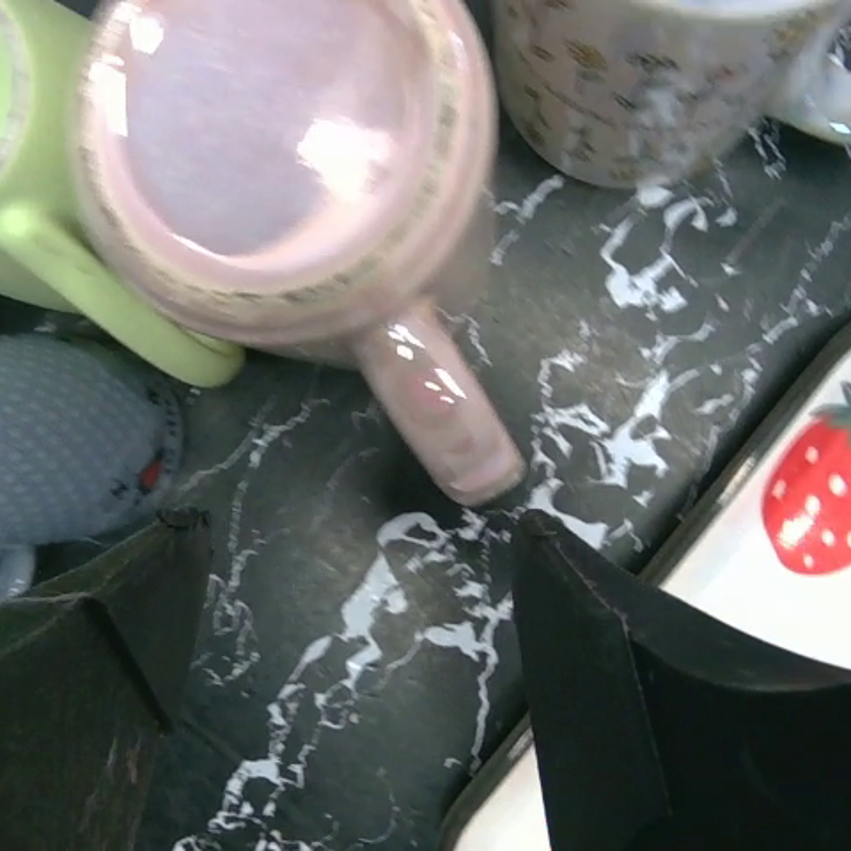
In the camera's image, would moving the handle at <428, 389> straight to the left head it toward the pink mug at <286, 146>?
A) no
B) yes
Answer:
B
To line the pink mug at <286, 146> up horizontally with the handle at <428, 389> in the image, which way should it not slide, right or left?
A) right
B) left
Answer:
B
